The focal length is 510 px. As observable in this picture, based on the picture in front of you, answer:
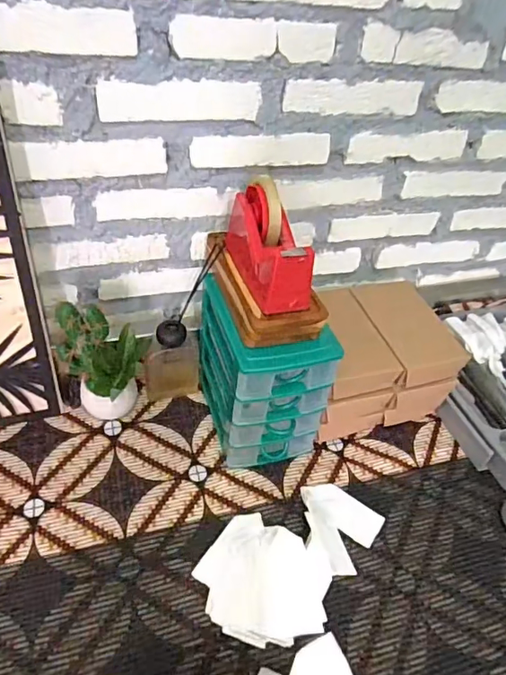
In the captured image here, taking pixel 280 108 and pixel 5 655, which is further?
pixel 280 108

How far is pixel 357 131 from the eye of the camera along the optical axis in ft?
2.260

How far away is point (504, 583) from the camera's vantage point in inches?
24.81

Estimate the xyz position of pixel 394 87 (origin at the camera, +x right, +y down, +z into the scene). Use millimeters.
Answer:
(186, -328, 665)

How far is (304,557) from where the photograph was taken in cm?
61.1

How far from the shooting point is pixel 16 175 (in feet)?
1.904

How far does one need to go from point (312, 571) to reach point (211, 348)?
1.052 ft

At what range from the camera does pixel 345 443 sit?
778 mm

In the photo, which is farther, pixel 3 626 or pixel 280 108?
pixel 280 108

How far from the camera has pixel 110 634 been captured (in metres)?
0.554

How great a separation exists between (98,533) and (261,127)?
55.1 cm

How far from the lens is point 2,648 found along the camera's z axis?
0.534 m

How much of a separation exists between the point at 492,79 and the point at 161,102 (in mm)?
470

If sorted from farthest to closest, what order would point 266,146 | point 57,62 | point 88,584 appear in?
point 266,146
point 88,584
point 57,62

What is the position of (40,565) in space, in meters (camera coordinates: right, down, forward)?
(-0.252, 0.270, 0.601)

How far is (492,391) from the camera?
33.16 inches

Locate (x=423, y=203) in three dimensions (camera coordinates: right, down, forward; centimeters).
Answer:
(27.3, -21.5, 81.3)

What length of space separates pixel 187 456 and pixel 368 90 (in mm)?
555

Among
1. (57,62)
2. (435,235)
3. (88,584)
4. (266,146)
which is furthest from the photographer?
(435,235)

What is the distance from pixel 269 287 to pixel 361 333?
0.853ft

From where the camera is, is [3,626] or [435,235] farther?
[435,235]

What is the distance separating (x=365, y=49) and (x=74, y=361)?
548mm

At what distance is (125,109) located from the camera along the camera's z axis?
1.898ft
